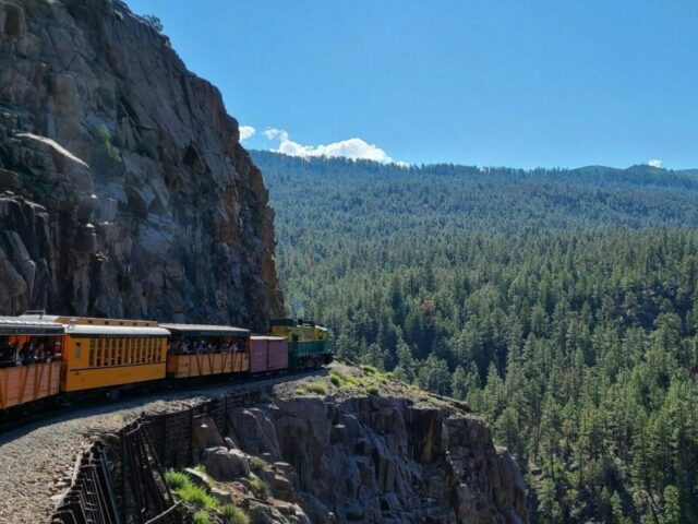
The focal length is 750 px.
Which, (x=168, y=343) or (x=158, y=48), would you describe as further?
(x=158, y=48)

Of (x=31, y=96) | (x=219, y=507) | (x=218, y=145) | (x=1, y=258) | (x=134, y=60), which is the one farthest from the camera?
(x=218, y=145)

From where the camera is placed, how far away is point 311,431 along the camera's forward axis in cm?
3638

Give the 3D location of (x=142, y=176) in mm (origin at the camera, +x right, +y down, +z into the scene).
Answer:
(-14081, -5833, 51312)

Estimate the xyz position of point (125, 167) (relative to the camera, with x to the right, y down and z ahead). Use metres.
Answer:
(-14.55, -6.15, 49.12)

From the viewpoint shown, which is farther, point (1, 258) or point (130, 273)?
point (130, 273)

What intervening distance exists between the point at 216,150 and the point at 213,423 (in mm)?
42404

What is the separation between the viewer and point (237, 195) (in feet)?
221

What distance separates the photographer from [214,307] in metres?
56.6

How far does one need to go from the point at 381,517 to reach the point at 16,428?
69.7ft

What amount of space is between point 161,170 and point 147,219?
546cm

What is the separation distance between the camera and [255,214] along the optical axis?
73500 millimetres

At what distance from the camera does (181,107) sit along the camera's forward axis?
2435 inches

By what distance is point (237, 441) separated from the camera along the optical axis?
29.4 meters

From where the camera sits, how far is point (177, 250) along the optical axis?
5284cm

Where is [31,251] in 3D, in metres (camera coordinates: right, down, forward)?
(-15.16, -0.49, 35.91)

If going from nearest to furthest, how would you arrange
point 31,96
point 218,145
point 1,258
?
1. point 1,258
2. point 31,96
3. point 218,145

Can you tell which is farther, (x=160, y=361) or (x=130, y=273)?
(x=130, y=273)

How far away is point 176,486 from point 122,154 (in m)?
33.7

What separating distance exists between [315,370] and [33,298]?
24.3m

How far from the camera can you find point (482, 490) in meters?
57.2

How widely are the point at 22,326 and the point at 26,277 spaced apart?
43.3 ft

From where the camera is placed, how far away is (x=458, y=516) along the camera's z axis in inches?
1927
